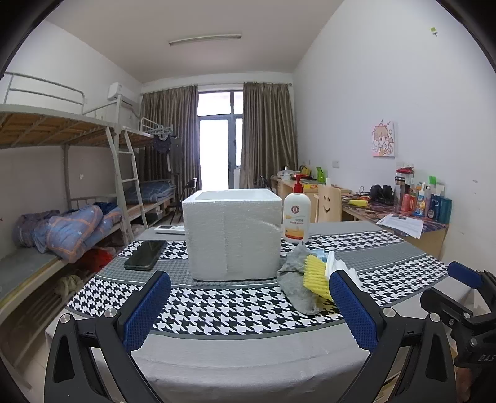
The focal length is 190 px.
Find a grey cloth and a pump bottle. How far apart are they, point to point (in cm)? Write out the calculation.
Grey cloth: at (295, 286), depth ≈ 30.5 cm
Pump bottle: at (295, 217), depth ≈ 52.0 cm
Offset across the image ≈ 12.8 cm
Depth offset = 52.0 - 30.5 = 21.5 cm
Straight-line distance = sqrt(offset across the image^2 + depth offset^2) = sqrt(12.8^2 + 21.5^2) = 25.0 cm
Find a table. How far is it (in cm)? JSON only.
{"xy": [248, 356], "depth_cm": 19.3}
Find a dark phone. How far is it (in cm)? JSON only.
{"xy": [145, 254], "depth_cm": 43.7}
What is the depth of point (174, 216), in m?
3.235
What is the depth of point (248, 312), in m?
0.279
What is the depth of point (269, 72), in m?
3.283
